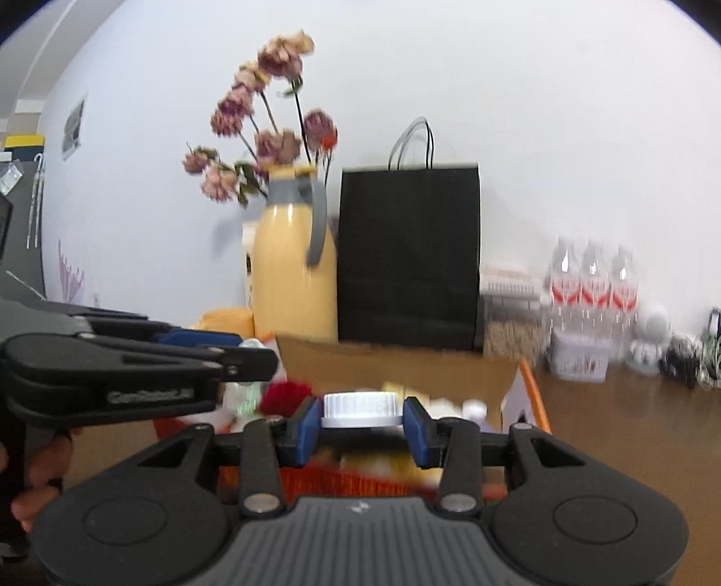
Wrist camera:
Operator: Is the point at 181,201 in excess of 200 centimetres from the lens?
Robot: no
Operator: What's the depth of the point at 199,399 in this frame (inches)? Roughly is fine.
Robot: about 5 inches
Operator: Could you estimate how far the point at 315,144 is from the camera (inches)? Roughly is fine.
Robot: about 20 inches
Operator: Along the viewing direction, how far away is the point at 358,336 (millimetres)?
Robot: about 624 millimetres
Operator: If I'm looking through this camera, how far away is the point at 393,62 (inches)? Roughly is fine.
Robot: about 22 inches
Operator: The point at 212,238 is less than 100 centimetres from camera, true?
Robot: yes
